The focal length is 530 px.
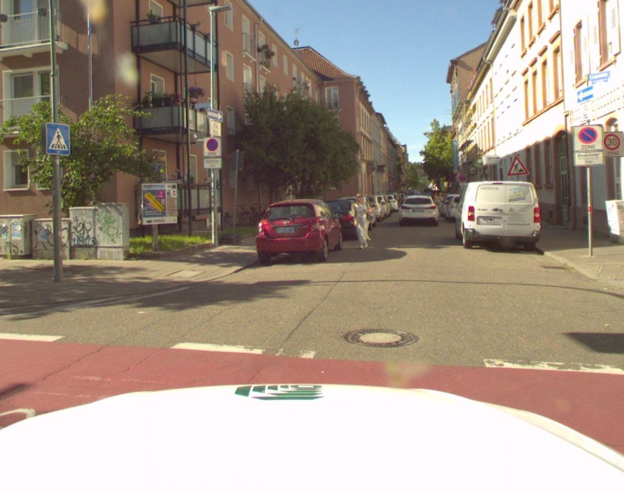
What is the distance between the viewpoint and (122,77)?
16.8 m

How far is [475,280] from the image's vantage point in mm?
9677

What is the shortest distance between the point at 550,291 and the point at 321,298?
359 centimetres

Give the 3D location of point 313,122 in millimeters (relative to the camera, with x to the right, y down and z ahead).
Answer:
(-36, -6202, 26434)

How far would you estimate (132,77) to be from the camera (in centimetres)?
1746

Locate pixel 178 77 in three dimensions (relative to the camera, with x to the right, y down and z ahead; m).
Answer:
(-5.54, -6.82, 20.84)

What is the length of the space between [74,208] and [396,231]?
40.5 feet

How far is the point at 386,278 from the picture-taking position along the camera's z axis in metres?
9.80

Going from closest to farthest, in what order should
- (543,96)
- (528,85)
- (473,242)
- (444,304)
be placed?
(444,304) → (473,242) → (543,96) → (528,85)

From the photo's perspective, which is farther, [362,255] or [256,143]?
[256,143]

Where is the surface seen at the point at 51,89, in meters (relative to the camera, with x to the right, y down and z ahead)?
(-9.08, -5.35, 17.28)

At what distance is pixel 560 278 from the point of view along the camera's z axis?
1013 centimetres

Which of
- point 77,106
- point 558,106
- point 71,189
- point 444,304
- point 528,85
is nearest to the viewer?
point 444,304

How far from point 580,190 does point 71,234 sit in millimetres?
17074

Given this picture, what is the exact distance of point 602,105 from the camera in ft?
53.4

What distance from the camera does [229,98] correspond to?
87.7 feet

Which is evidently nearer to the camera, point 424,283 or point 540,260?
point 424,283

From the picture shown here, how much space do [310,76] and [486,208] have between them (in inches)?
1398

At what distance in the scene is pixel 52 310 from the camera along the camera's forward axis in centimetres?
781

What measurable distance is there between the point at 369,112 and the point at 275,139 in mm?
43635

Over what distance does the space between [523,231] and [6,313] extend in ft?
39.7

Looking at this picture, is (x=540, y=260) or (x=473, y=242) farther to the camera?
(x=473, y=242)

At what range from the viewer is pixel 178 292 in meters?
9.24
